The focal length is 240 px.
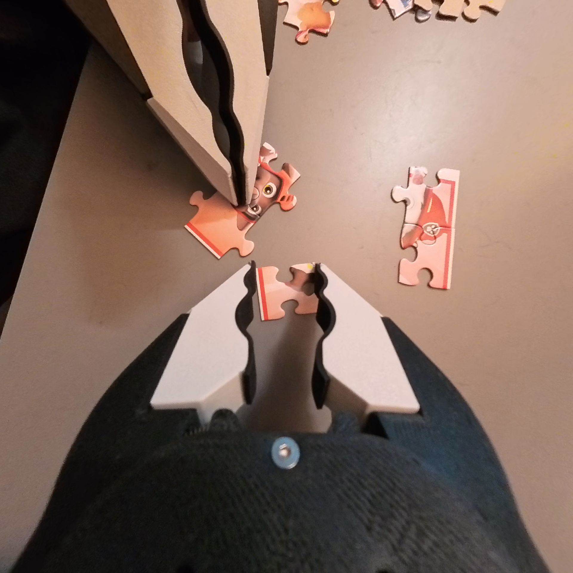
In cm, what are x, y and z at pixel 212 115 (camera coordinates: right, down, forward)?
(-4.9, -11.4, 16.1)

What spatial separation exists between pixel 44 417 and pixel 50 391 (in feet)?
0.05

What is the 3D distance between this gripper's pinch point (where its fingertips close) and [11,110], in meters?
0.21

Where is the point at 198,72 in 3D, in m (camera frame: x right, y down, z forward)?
(-0.059, -0.144, 0.162)

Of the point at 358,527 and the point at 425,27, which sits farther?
the point at 425,27

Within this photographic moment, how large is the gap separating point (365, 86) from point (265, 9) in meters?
0.09

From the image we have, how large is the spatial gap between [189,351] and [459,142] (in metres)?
0.21

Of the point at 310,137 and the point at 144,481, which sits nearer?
the point at 144,481

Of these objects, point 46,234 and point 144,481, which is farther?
point 46,234

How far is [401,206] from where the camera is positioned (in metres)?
0.16

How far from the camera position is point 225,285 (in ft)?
0.36

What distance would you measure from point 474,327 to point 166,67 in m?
0.21

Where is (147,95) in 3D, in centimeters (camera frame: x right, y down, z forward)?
(-5.9, -8.1, 10.2)

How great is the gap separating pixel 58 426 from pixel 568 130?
1.260 feet

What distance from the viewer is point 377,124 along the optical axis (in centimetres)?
16.3

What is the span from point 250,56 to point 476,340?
20.3 cm

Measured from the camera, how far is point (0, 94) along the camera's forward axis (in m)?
0.15

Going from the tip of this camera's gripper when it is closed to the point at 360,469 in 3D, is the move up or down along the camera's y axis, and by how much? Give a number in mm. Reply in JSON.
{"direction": "down", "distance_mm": 51}

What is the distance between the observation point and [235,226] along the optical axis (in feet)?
0.52

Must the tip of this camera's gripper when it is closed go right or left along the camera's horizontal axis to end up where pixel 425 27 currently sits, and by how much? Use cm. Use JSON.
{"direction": "right", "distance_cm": 9.7}

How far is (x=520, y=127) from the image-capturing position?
0.16 metres

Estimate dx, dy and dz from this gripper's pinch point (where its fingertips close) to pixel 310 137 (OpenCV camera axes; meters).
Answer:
(0.016, -0.086, 0.010)

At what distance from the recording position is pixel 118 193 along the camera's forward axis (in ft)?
0.52

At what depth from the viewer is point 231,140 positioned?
13.5 centimetres

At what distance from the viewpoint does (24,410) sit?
0.15 metres
